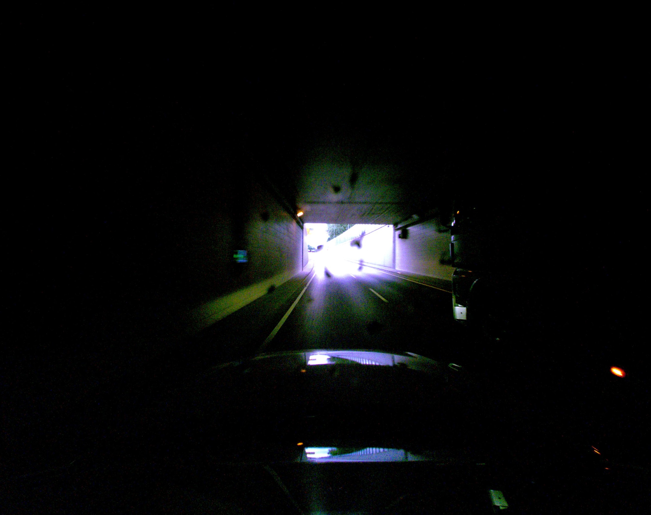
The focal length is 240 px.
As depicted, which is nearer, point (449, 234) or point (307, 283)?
point (449, 234)

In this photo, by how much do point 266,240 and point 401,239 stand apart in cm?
1498

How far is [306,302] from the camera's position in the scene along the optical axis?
8.14 meters

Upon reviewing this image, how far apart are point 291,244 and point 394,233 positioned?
1186 centimetres

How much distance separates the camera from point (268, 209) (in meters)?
9.42

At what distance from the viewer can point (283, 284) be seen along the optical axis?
41.0 feet

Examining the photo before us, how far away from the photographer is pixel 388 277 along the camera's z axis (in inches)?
661

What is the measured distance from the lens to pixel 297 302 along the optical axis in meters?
8.27

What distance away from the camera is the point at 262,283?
8.64 metres

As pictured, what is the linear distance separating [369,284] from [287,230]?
5.51 metres

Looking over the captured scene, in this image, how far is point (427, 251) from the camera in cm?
1616

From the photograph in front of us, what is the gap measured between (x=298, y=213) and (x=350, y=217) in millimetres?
4585

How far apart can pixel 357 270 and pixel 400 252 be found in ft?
16.7

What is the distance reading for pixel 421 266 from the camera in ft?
56.0

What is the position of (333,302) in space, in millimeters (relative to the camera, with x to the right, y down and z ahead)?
(121, 1541, 8184)

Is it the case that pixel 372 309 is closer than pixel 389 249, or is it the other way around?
pixel 372 309

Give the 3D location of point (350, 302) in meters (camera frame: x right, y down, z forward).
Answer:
(0.67, 1.53, 8.11)

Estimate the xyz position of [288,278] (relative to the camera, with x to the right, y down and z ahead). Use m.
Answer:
(-2.42, 1.28, 14.17)

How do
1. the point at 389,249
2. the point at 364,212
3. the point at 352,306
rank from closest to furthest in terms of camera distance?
the point at 352,306 < the point at 364,212 < the point at 389,249

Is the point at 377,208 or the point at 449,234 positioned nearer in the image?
the point at 449,234

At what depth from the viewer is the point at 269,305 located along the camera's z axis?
7.05 m

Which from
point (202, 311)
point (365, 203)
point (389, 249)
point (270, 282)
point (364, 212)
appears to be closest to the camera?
point (202, 311)

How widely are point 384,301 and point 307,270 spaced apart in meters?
16.7
